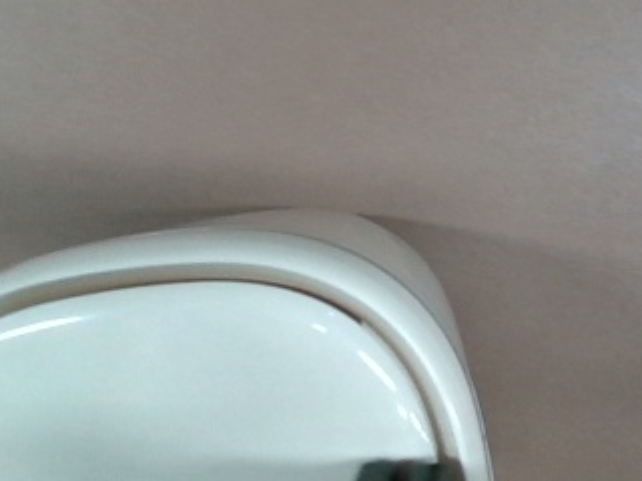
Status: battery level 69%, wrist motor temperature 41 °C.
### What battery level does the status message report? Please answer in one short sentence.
The reported battery level is 69%.

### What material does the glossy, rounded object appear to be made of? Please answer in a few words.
Smooth, glossy plastic or ceramic.

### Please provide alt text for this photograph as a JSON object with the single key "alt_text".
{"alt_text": "Close view of a glossy white object with a rounded rim against a plain brownish-grey surface."}

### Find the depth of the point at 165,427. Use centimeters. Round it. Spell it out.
Sixteen centimetres.

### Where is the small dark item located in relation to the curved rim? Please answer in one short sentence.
The small dark item is next to the inner side of the curved rim, at the bottom of the view.

